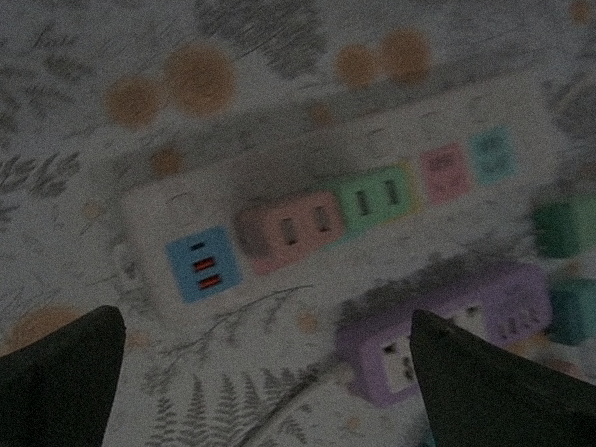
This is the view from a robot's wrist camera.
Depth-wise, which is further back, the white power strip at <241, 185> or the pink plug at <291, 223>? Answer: the white power strip
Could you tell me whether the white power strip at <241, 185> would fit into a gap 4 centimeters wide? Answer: no
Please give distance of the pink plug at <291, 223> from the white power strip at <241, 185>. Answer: 5.0 centimeters
